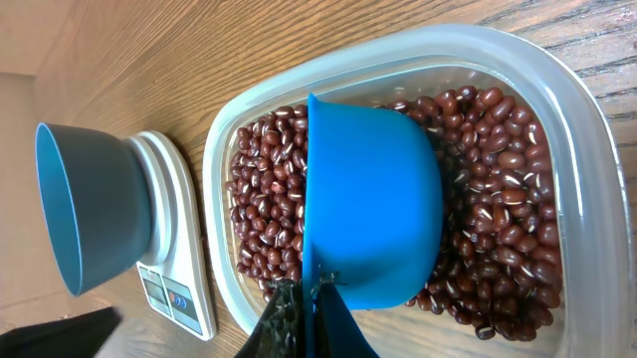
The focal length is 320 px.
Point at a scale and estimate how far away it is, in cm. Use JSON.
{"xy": [171, 265], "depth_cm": 34.0}
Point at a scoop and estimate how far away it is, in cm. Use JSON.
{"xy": [374, 188], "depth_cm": 9.8}
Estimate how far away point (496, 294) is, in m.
0.106
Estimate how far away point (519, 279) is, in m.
0.102
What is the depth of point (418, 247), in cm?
10.1
